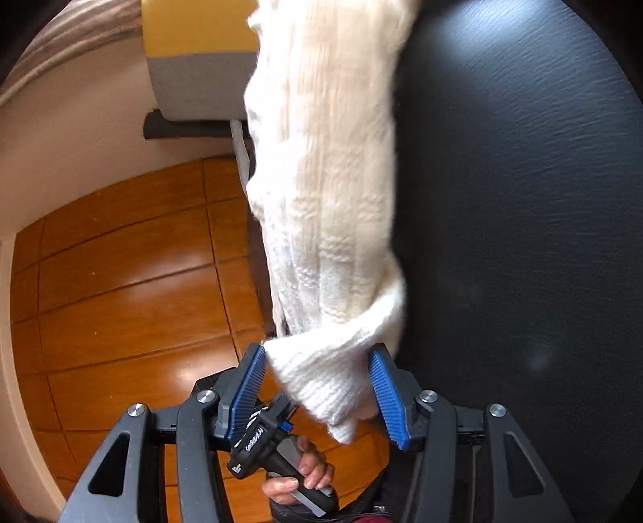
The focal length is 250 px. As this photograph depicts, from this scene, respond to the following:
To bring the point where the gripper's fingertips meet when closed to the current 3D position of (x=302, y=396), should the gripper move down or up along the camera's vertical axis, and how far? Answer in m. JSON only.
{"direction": "down", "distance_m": 0.024}

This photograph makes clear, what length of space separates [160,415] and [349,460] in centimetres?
130.0

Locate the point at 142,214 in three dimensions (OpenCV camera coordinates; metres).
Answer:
(-1.004, -0.380, 1.139)

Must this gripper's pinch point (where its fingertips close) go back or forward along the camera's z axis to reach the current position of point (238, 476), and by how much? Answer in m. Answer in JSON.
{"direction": "forward", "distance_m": 0.052}

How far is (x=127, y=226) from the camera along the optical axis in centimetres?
109.1

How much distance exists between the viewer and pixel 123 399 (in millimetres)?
853

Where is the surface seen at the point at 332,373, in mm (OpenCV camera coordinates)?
(8, 45, 115)

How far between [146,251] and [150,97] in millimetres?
824

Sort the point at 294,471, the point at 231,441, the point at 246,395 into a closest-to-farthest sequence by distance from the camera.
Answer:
the point at 231,441 < the point at 246,395 < the point at 294,471

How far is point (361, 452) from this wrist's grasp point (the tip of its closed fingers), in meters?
1.26

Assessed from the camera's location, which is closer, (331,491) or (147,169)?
(331,491)

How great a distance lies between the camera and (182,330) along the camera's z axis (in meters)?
1.08

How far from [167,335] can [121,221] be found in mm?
738

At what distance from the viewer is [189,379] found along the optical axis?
1.03 meters

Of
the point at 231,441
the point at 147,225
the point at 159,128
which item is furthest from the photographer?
the point at 147,225

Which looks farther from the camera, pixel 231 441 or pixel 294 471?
pixel 294 471

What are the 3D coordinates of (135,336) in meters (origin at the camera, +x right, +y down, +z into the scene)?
(-0.909, 0.283, 0.982)

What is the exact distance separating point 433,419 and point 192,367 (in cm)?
123.8

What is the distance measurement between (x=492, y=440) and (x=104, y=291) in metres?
1.50

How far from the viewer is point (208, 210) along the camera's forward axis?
4.214 ft

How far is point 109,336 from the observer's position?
92.0 cm

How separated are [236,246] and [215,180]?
0.47m

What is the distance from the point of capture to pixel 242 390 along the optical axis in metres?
0.08

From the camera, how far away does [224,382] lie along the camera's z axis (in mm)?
86

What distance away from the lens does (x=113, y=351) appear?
2.983 feet

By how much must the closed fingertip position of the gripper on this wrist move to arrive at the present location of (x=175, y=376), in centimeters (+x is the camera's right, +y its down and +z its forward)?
(-68.9, 43.5, 87.6)

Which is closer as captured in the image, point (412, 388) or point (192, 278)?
point (412, 388)
